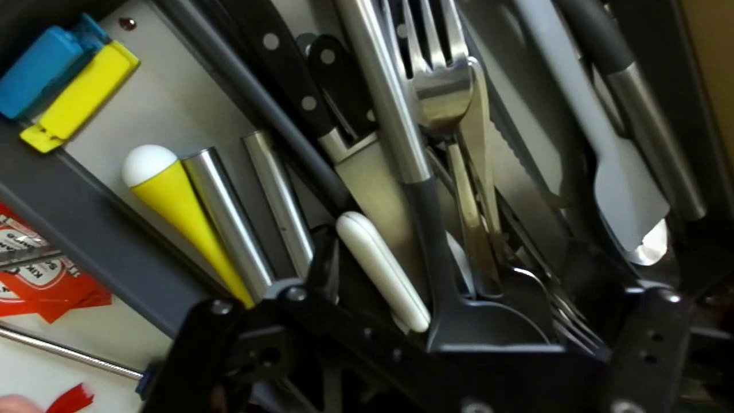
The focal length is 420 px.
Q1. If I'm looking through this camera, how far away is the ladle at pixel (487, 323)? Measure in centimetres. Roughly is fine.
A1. 29 centimetres.

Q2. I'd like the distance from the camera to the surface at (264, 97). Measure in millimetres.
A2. 211 millimetres.

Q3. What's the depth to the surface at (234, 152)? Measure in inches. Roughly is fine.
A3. 9 inches.

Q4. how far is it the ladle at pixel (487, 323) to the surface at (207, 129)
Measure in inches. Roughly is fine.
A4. 9 inches.

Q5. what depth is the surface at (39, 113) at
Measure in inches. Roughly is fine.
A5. 8 inches.

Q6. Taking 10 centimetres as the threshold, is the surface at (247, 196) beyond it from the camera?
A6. Yes.

